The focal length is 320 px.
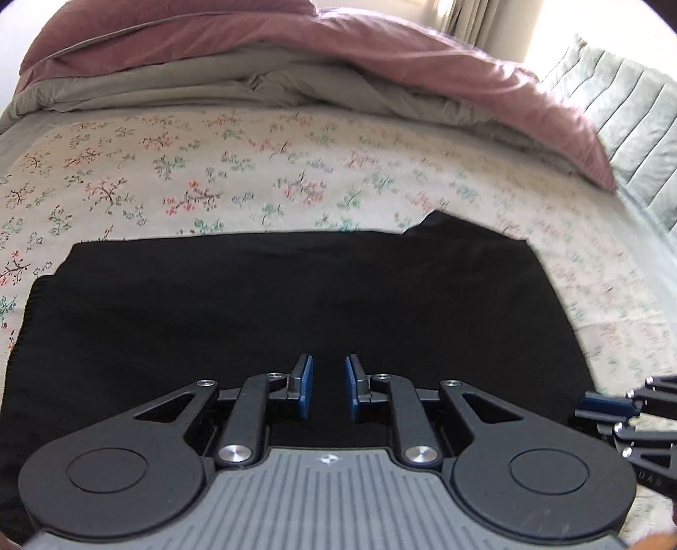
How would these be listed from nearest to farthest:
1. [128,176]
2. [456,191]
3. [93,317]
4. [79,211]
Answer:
[93,317] → [79,211] → [128,176] → [456,191]

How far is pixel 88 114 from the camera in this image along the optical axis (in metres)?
0.388

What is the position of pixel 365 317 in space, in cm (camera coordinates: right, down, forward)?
(2.3, 2.0, 20.6)

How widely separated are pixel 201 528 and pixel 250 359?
14.1 centimetres

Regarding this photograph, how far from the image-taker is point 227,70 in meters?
0.424

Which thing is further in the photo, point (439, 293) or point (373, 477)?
point (439, 293)

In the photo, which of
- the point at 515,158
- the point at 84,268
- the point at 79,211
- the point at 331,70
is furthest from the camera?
the point at 515,158

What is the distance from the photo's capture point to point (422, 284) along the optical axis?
0.226m

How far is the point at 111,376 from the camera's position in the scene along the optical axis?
0.492ft

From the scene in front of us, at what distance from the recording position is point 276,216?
280 mm

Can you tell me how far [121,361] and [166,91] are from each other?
1.618 feet

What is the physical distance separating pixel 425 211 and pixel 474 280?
12.1 cm

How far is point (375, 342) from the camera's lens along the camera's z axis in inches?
7.66

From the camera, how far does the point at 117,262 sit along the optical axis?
0.203 m

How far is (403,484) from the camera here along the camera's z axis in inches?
2.06

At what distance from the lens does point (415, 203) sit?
0.334 m

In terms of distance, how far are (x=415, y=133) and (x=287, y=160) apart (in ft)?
0.915

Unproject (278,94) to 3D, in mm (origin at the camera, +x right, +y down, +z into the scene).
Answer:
(-89, -330, 460)

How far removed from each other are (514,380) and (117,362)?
26.3cm

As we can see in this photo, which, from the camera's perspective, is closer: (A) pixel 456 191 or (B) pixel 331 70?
(A) pixel 456 191

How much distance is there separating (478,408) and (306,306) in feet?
0.469

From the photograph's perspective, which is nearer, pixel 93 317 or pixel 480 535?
pixel 480 535

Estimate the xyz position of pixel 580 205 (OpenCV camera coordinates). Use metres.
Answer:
(0.558, -0.182, 0.515)
